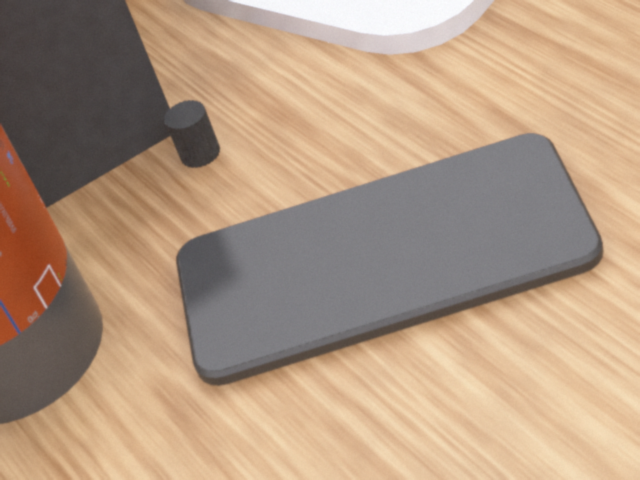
Operator: What's the depth to the phone at (x=383, y=258), in centimeters? No need to be exact. Return JSON.
Robot: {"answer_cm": 51}
Operator: please estimate depth for the cap at (x=192, y=133)
Report lengths in centimeters. No need to be exact. Return JSON.
Robot: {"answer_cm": 57}
Operator: depth of point (x=249, y=411)
Report lengths in centimeters. No need to be exact. Return JSON.
Robot: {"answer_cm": 49}
Operator: How far is point (x=265, y=256) from where the picture was taken, in centimeters? No need to be exact. Return JSON.
Robot: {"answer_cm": 53}
Operator: Could you estimate how far point (x=112, y=298) is from the camera, in centimeters? No need to be exact. Return JSON.
Robot: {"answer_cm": 54}
